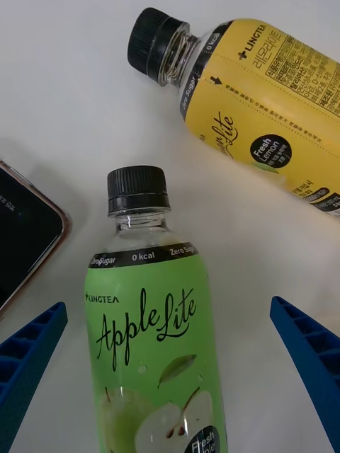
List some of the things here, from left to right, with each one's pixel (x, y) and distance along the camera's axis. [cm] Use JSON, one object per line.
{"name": "black smartphone", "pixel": [32, 226], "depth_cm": 13.8}
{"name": "green bottle", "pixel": [156, 379], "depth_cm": 11.2}
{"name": "yellow bottle", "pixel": [269, 101], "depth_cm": 12.2}

